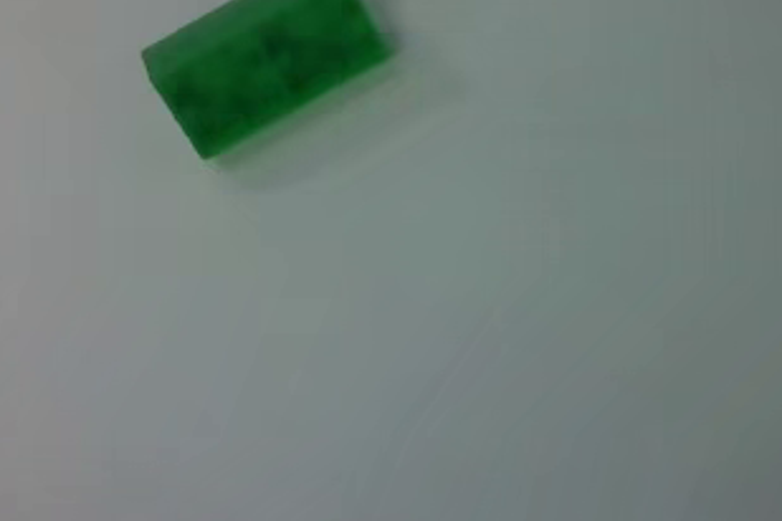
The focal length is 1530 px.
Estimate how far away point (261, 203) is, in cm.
21.9
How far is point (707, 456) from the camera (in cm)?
20.2
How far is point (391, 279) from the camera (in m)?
0.213
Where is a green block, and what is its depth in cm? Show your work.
Position in the image: (294, 39)
Edge pixels: (169, 108), (361, 0)
Apparent span = √((361 - 169)² + (108 - 0)²) = 220 px
Real span ≈ 3.1 cm
Distance from the camera = focal length × real span / apparent span = 1530 × 3.1 / 220 = 21.6 cm
